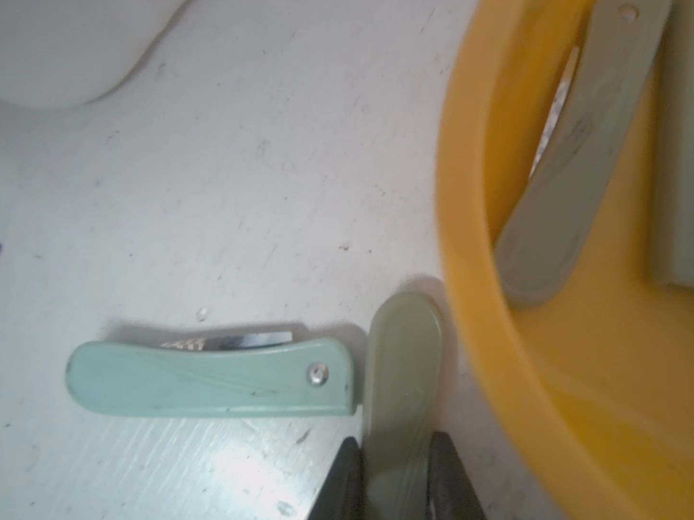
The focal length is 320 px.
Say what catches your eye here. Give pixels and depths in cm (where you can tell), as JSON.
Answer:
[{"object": "grey-green knife", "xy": [403, 361], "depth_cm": 9.1}, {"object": "yellow box", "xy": [464, 197]}]

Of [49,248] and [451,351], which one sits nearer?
[451,351]

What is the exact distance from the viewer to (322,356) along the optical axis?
0.319ft

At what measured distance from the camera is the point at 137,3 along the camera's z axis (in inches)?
5.26

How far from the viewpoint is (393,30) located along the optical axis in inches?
4.63

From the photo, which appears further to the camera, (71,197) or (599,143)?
(71,197)

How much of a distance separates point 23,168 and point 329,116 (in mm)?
121

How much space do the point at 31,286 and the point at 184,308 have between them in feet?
0.199

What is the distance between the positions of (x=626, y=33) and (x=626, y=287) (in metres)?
0.073

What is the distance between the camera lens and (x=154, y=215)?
0.395 feet

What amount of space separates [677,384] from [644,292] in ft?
0.082

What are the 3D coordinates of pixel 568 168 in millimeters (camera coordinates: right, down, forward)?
(66, -25, 93)

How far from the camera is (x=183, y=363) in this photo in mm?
104

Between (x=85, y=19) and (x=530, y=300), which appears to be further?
(x=85, y=19)

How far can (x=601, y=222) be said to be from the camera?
9.5 centimetres

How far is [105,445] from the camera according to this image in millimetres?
109

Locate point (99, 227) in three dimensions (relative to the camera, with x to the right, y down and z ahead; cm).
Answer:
(-9.1, -1.1, 12.3)

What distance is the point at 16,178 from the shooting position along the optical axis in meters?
0.131
